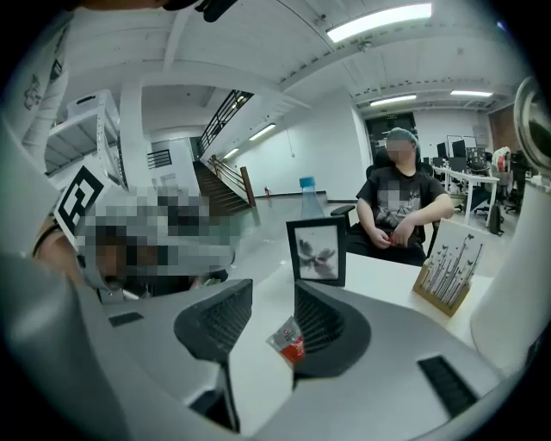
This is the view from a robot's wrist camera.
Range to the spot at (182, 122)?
4.96 metres
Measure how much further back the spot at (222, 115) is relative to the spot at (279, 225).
1.22 metres
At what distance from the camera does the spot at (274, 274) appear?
0.33 metres
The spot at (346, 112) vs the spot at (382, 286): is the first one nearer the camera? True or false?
false
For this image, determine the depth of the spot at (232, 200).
4.10 metres
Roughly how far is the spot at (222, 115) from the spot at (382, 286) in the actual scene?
5.47 metres
